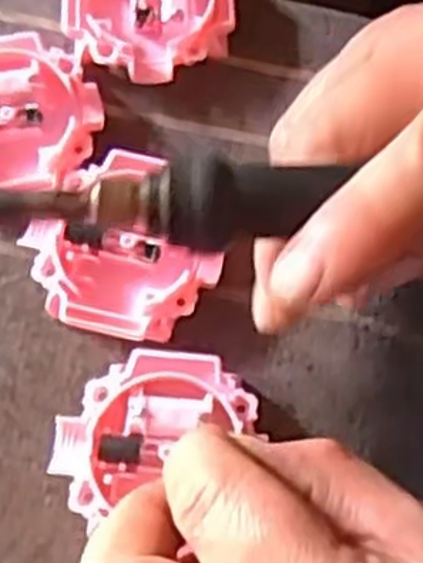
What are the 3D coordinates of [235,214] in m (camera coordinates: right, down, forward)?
(0.005, -0.015, 0.206)

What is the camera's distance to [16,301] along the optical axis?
0.924ft

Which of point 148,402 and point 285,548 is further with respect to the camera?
point 148,402

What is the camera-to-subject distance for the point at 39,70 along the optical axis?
0.287m

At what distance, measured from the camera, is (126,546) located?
21.6 centimetres

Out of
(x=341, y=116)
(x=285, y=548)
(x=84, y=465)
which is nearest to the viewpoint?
(x=285, y=548)

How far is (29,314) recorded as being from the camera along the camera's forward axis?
11.06 inches

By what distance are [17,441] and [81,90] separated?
0.103m

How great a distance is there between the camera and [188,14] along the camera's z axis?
0.955 feet

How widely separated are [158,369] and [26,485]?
0.156 ft

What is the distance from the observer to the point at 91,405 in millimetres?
263

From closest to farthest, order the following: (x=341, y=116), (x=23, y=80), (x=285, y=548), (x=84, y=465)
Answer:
(x=285, y=548), (x=341, y=116), (x=84, y=465), (x=23, y=80)

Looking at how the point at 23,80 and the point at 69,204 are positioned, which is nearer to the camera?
the point at 69,204

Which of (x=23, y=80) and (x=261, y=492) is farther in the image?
(x=23, y=80)

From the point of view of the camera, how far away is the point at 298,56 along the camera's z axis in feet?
0.994

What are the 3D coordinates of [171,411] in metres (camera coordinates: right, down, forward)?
(-0.010, 0.034, 0.260)

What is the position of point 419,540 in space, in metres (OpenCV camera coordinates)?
(0.048, 0.059, 0.222)

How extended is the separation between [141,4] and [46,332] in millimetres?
105

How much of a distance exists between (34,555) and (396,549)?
0.100 metres

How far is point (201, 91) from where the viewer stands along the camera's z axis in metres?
0.298

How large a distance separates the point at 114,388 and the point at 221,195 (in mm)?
80

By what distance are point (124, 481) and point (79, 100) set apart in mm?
112

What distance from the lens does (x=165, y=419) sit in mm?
259
